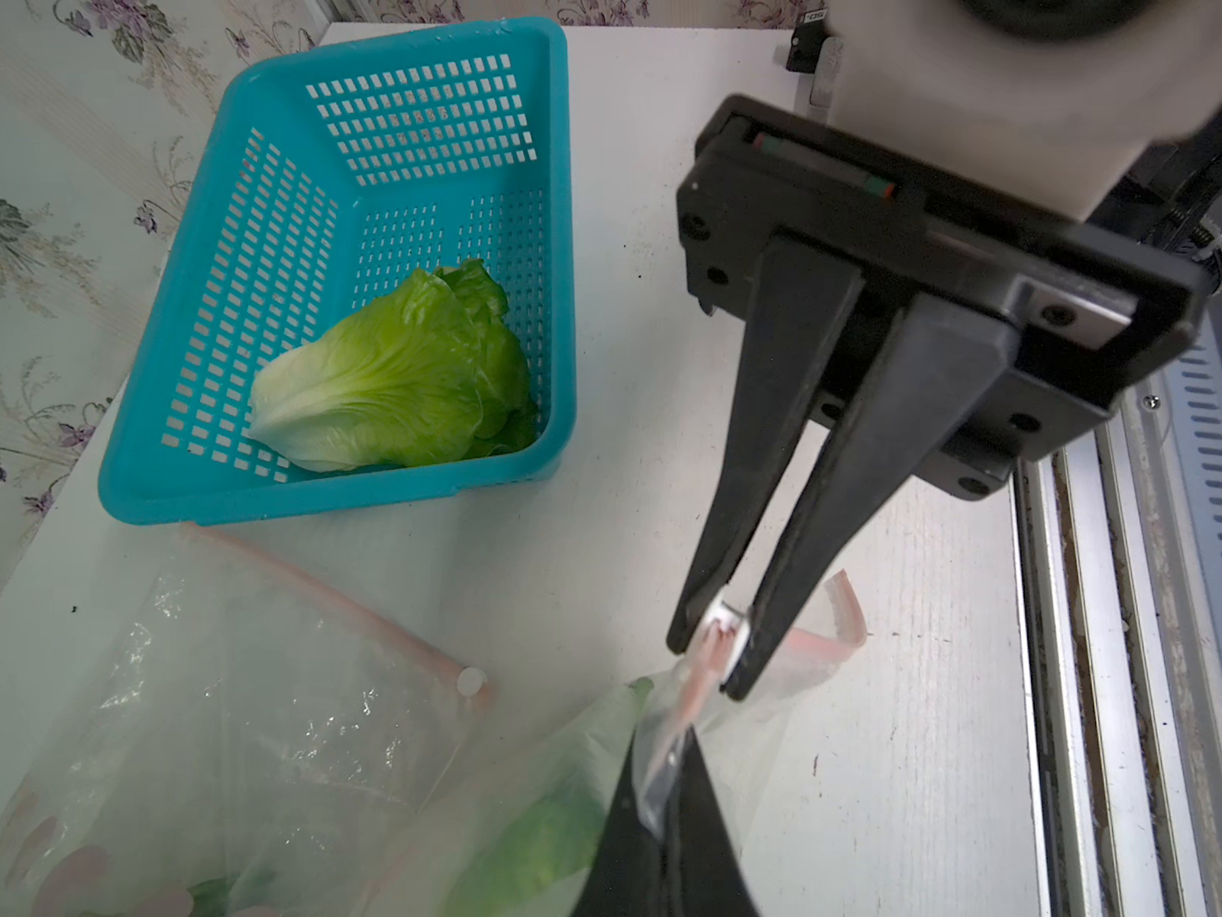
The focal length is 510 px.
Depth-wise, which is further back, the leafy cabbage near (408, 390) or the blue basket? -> blue basket
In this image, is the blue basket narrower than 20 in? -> yes
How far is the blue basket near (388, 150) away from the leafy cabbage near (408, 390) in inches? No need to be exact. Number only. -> 11
